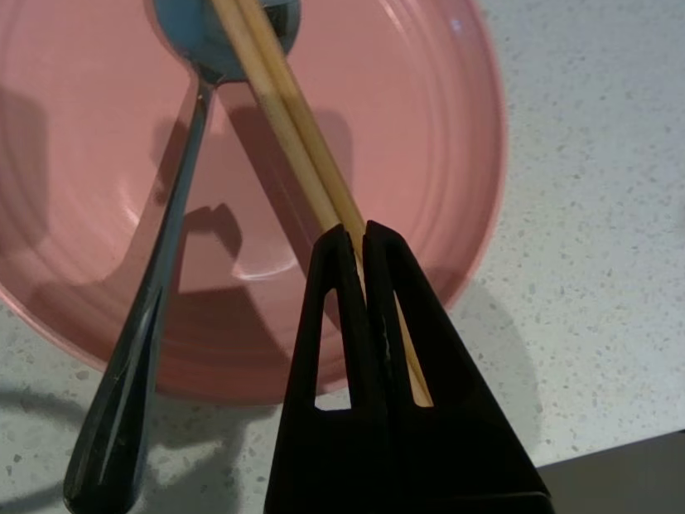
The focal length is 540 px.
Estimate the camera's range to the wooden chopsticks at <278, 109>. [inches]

6.5

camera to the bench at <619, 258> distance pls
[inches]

12.1

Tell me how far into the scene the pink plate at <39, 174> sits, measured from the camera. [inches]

6.6

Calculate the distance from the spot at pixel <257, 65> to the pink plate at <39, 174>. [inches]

3.1

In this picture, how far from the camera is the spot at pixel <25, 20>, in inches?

6.8

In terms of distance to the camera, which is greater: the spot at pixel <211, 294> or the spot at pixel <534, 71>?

spot at pixel <534, 71>

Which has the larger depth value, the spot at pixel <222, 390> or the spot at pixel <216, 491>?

spot at pixel <216, 491>

